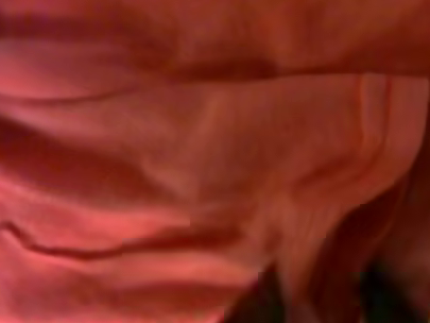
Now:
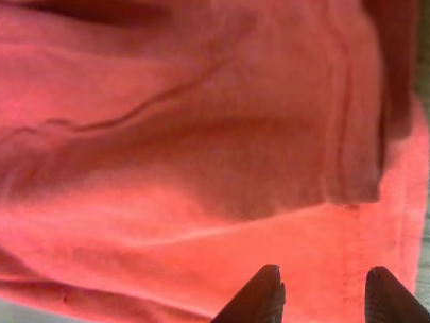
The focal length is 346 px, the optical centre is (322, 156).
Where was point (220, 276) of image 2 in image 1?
out of view
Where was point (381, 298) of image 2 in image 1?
on the gripper
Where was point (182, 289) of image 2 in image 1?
out of view
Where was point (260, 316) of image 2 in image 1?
on the gripper
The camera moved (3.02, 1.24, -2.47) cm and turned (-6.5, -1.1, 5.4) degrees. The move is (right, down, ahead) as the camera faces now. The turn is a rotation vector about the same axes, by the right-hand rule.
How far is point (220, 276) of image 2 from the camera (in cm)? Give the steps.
In image 1: out of view, so can't triangulate
Estimated depth ≈ 15.5 cm
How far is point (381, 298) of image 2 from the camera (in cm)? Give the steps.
In image 1: it moves with the camera, so can't triangulate
Estimated depth ≈ 7.3 cm
